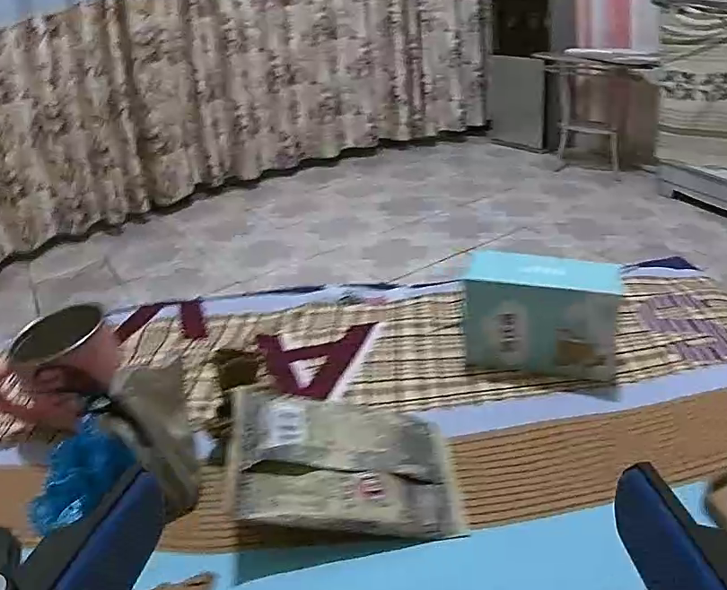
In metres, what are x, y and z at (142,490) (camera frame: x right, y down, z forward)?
(-0.042, 0.036, 0.095)

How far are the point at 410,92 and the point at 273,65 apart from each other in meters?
0.782

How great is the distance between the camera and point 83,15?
5.741 feet

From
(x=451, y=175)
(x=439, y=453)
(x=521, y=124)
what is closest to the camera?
(x=439, y=453)

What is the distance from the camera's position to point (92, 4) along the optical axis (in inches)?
69.07

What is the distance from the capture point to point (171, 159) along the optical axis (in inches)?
87.22

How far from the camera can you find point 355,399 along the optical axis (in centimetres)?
36.3

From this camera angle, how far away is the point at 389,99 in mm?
2748

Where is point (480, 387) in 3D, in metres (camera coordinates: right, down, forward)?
(0.078, 0.062, 0.363)

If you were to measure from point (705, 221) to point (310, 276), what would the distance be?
149.7 centimetres

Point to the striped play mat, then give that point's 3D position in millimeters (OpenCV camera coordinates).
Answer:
(566, 455), at (118, 94, 300)

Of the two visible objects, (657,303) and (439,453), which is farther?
(657,303)

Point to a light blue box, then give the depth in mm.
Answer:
[541, 321], 355 mm

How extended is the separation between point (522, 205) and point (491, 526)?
1.916 m

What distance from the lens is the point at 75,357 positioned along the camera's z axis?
0.314 meters

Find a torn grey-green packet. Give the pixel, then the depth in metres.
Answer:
(342, 464), 0.277 metres

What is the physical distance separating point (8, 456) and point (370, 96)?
2.632 metres

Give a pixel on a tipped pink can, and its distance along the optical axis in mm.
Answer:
(56,366), 307 mm

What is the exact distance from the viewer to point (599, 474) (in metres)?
0.283

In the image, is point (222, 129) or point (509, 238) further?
point (222, 129)

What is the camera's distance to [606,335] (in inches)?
13.43
